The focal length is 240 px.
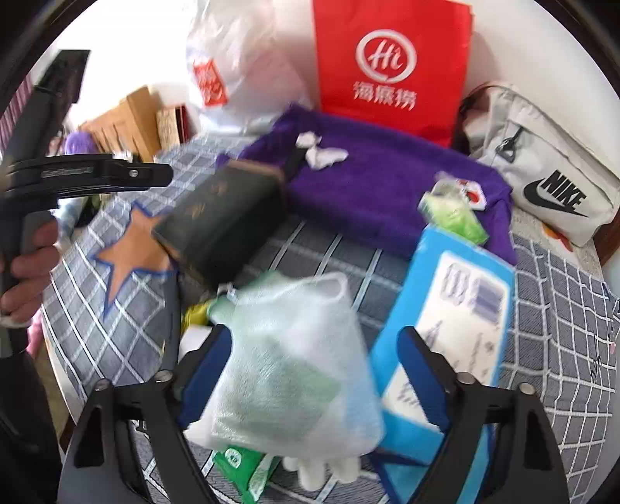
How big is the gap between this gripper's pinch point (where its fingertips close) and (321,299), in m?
0.018

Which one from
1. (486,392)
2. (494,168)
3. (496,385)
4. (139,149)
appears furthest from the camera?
(139,149)

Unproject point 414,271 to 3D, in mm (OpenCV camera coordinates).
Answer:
(66, 5, 150)

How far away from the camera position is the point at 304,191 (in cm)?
22.9

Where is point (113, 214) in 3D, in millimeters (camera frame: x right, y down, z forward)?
(-337, -84, 288)

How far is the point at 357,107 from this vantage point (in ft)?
1.040

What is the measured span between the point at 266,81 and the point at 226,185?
229 mm

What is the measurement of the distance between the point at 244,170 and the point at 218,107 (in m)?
0.229

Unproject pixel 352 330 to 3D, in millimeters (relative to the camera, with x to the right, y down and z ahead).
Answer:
(20, 36, 123)

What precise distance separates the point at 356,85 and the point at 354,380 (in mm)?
378

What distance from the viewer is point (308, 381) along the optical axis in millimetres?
111

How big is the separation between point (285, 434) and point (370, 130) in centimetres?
38.6

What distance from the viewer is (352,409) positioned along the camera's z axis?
99 mm

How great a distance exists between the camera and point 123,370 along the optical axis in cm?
16.1

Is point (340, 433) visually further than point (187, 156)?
No

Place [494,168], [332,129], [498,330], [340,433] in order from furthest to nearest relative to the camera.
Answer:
[332,129] → [494,168] → [498,330] → [340,433]

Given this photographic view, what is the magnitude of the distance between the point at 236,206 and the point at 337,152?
7.31 inches

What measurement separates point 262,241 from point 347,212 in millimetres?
88

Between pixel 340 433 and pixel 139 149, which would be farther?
pixel 139 149

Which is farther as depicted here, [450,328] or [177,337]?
[177,337]

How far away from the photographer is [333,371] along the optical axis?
0.366ft

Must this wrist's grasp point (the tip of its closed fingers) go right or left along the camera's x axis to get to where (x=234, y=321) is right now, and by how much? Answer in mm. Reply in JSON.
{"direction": "left", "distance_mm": 56}

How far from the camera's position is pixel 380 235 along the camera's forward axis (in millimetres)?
210

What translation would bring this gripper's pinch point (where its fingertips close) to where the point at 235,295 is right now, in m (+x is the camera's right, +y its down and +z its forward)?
(-0.061, -0.013, 0.041)

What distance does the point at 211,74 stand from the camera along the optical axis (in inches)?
10.41

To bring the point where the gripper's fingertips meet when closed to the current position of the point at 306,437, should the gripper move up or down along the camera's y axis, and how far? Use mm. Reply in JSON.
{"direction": "down", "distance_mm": 49}

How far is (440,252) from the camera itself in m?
0.154
